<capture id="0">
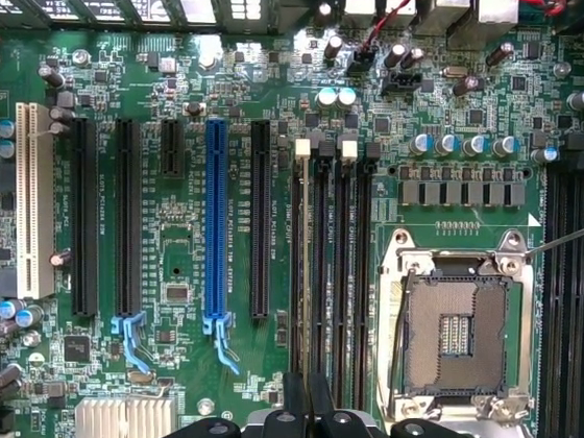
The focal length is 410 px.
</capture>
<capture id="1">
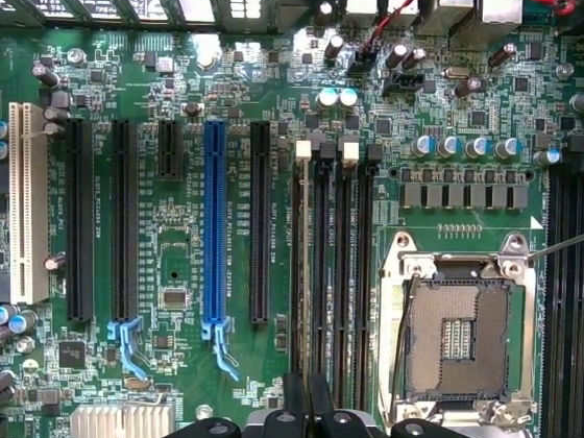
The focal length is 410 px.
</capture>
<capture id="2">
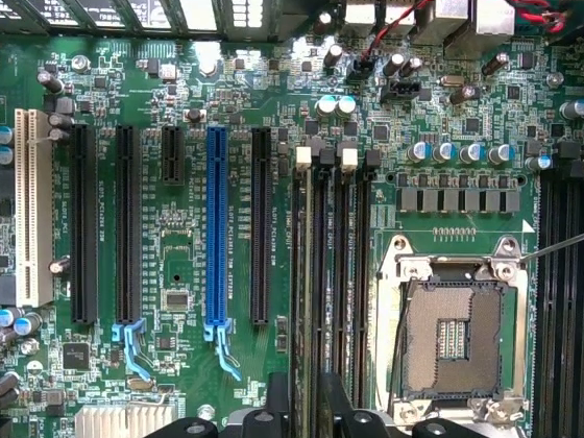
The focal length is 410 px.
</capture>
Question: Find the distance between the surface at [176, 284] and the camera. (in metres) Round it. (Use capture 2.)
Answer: About 0.19 meters.

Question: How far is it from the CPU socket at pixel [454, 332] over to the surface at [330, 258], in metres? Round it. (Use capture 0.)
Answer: About 0.07 meters, straight-line.

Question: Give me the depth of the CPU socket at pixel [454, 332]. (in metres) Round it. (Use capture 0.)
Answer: Close to 0.20 meters.

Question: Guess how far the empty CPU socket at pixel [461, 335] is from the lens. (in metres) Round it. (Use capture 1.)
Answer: About 0.20 meters from the camera.

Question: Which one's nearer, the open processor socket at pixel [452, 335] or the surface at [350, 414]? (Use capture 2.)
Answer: The surface at [350, 414] is nearer.

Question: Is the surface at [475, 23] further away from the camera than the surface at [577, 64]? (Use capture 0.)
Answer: No.

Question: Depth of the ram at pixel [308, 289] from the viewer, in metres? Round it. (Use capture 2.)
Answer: About 0.20 meters.

